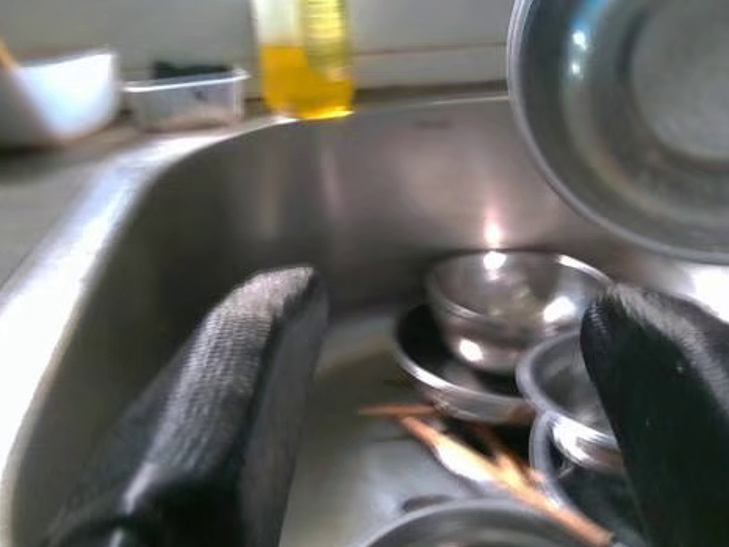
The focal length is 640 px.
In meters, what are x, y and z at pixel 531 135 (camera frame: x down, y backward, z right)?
(-0.048, -0.215, 0.058)

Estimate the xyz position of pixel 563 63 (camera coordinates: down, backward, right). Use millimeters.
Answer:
(-78, -227, 74)

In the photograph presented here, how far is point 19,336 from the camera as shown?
211 mm

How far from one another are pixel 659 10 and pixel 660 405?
19.9 cm

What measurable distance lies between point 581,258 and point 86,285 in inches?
16.45

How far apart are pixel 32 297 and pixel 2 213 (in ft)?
0.382

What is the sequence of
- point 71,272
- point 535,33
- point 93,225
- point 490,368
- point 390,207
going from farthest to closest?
point 390,207 → point 490,368 → point 93,225 → point 71,272 → point 535,33

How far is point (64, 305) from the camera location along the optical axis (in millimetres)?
230

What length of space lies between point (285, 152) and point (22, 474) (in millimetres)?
345

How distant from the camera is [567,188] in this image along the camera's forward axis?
0.216 meters

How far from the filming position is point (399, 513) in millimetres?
392

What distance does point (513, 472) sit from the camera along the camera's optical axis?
0.399 m

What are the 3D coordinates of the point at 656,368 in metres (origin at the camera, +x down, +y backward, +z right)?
(0.012, -0.078, 0.037)

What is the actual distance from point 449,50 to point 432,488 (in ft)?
1.185

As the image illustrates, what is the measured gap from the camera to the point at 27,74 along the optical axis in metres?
0.400

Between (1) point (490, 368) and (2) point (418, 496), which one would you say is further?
(1) point (490, 368)

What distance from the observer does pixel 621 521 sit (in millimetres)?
301

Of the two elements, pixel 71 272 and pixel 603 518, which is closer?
pixel 71 272

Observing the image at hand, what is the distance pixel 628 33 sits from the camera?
227 mm

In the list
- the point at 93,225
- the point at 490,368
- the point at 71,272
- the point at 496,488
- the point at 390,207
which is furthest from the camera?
the point at 390,207

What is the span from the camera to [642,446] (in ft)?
0.269

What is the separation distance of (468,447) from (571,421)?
112 millimetres

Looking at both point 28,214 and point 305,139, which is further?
point 305,139
